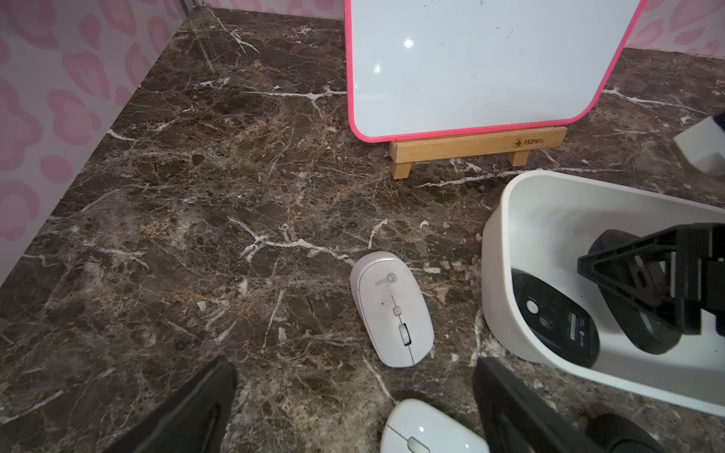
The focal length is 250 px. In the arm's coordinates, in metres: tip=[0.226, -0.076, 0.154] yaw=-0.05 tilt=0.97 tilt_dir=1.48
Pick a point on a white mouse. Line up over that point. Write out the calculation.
White mouse: pixel (383, 285)
Going straight down, the gripper lands at: (346, 373)
Error right in the image: about 0.032 m
Error up in the image: about 0.064 m
Image right, in the arm's axes = (cos(yaw), sin(yaw)) = (cos(-0.05), sin(-0.05)) = (0.999, -0.050)
Image up, in the arm's axes = (-sin(yaw), cos(yaw)) = (0.050, 0.999)
Move = error right * image right + error up * image up = 0.032 * (0.999, -0.050) + 0.064 * (0.050, 0.999) = (0.035, 0.062) m
New position = tip + move = (0.226, -0.076) + (0.035, 0.062) = (0.261, -0.014) m
Length of the move = sqrt(0.035^2 + 0.062^2) = 0.071 m
Already lined up (within 0.02 m)? 0.071 >= 0.02, so no
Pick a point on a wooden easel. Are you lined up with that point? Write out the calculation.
Wooden easel: pixel (512, 142)
Going straight down, the gripper lands at: (346, 373)
Error right in the image: about 0.173 m
Error up in the image: about 0.201 m
Image right, in the arm's axes = (cos(yaw), sin(yaw)) = (cos(-0.05), sin(-0.05)) = (0.999, -0.050)
Image up, in the arm's axes = (-sin(yaw), cos(yaw)) = (0.050, 0.999)
Move = error right * image right + error up * image up = 0.173 * (0.999, -0.050) + 0.201 * (0.050, 0.999) = (0.183, 0.192) m
New position = tip + move = (0.226, -0.076) + (0.183, 0.192) = (0.409, 0.116) m
Length of the move = sqrt(0.183^2 + 0.192^2) = 0.265 m
Lined up (within 0.02 m)? 0.265 >= 0.02, so no
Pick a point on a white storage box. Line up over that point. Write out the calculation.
White storage box: pixel (555, 211)
Going straight down, the gripper lands at: (346, 373)
Error right in the image: about 0.218 m
Error up in the image: about 0.139 m
Image right, in the arm's axes = (cos(yaw), sin(yaw)) = (cos(-0.05), sin(-0.05)) = (0.999, -0.050)
Image up, in the arm's axes = (-sin(yaw), cos(yaw)) = (0.050, 0.999)
Move = error right * image right + error up * image up = 0.218 * (0.999, -0.050) + 0.139 * (0.050, 0.999) = (0.225, 0.128) m
New position = tip + move = (0.226, -0.076) + (0.225, 0.128) = (0.451, 0.052) m
Length of the move = sqrt(0.225^2 + 0.128^2) = 0.259 m
Already lined up (within 0.02 m)? 0.259 >= 0.02, so no
